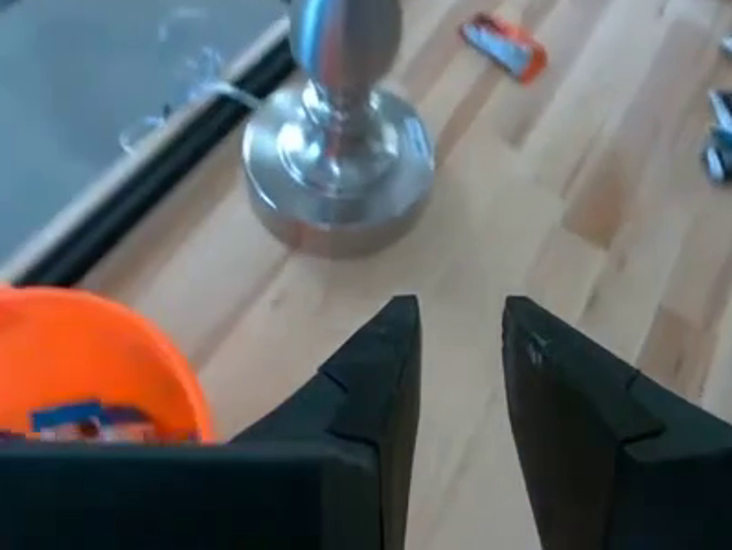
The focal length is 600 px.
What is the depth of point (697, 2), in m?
0.588
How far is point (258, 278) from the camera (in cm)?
37.9
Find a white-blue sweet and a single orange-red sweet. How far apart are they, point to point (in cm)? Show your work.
White-blue sweet: pixel (89, 422), depth ≈ 28.0 cm
Single orange-red sweet: pixel (504, 48), depth ≈ 50.1 cm
Offset across the image ≈ 33.4 cm
Depth offset = 50.1 − 28.0 = 22.1 cm
Straight-line distance = √(offset across the image² + depth offset²) = √(33.4² + 22.1²) = 40.0 cm
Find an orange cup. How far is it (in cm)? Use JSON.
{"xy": [6, 385], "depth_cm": 26.2}
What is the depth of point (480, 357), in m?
0.369
